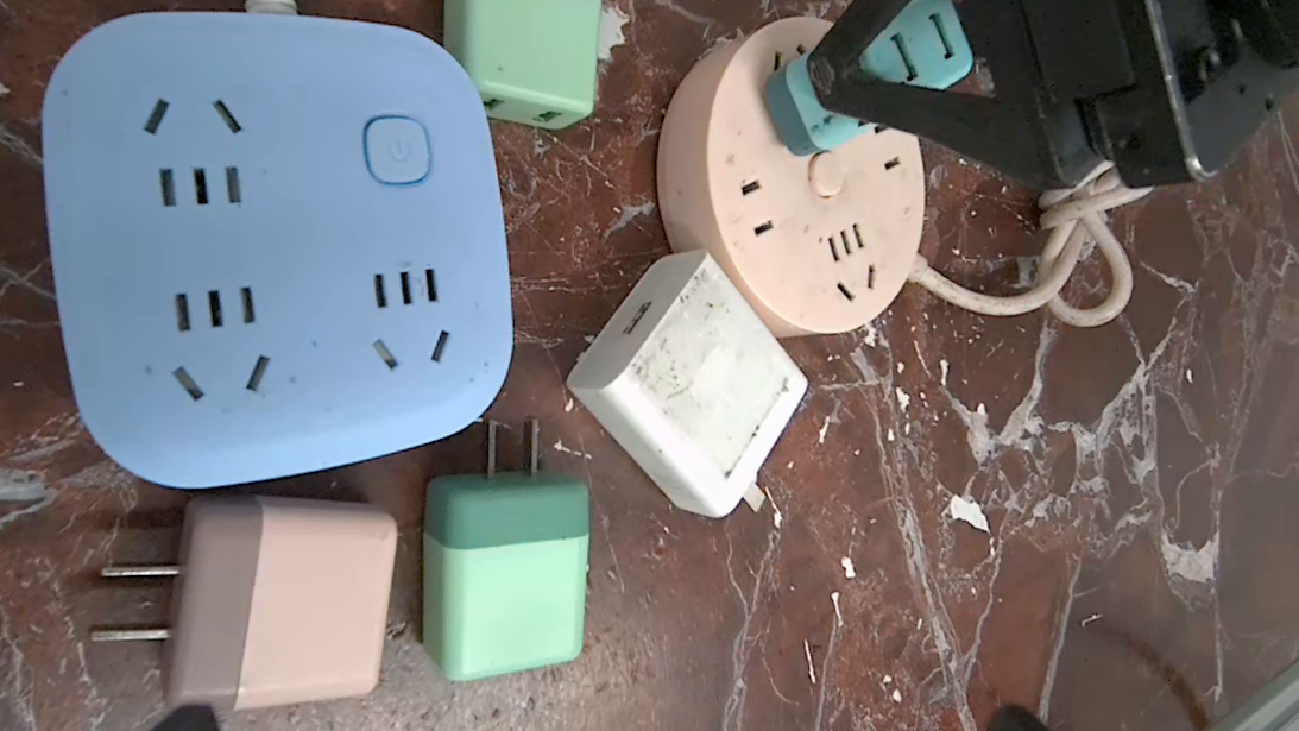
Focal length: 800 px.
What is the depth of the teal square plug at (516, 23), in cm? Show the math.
Real span ≈ 4.3 cm
Opposite edges: (445, 19), (599, 28)
Span in pixels = sqrt((599 - 445)^2 + (28 - 19)^2) = 154 px
Distance from the camera = focal length * real span / span in pixels = 800 * 4.3 / 154 = 22.3 cm
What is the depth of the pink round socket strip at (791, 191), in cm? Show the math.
Real span ≈ 10.1 cm
Opposite edges: (696, 66), (882, 310)
Span in pixels = sqrt((882 - 696)^2 + (310 - 66)^2) = 307 px
Distance from the camera = focal length * real span / span in pixels = 800 * 10.1 / 307 = 26.3 cm
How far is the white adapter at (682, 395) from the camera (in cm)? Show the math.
Real span ≈ 5.6 cm
Opposite edges: (625, 450), (762, 322)
Span in pixels = sqrt((762 - 625)^2 + (450 - 322)^2) = 187 px
Distance from the camera = focal length * real span / span in pixels = 800 * 5.6 / 187 = 24.0 cm
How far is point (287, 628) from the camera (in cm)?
18.2
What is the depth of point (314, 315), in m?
0.184
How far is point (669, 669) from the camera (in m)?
0.264
